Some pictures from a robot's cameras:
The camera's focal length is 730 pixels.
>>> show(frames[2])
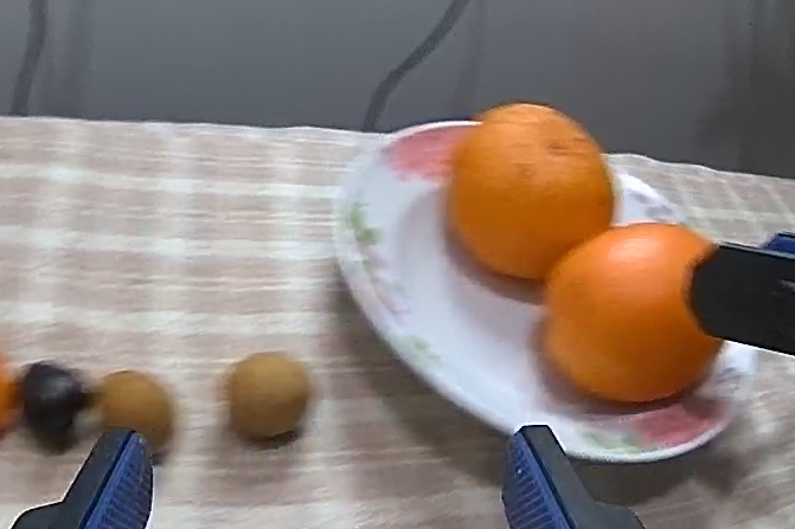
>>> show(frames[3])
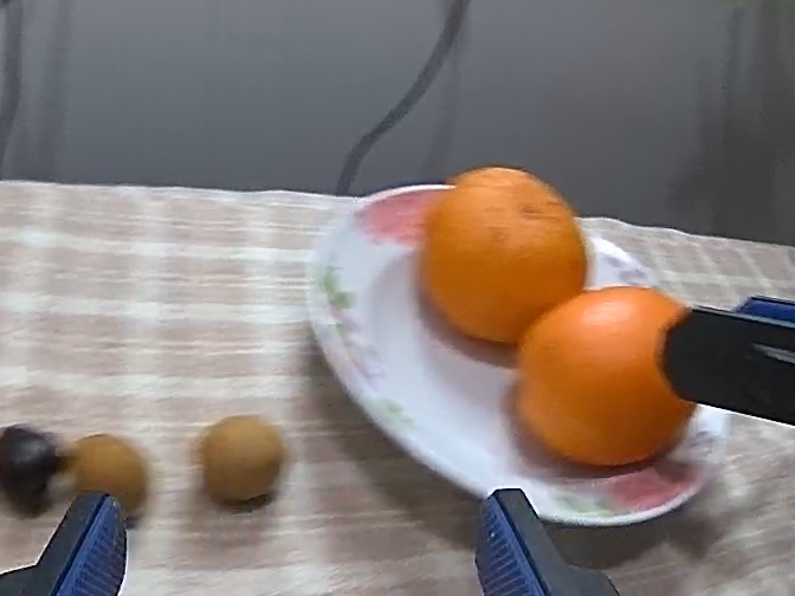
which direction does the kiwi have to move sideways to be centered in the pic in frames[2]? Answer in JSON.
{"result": "right"}
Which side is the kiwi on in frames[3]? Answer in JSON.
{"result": "left"}
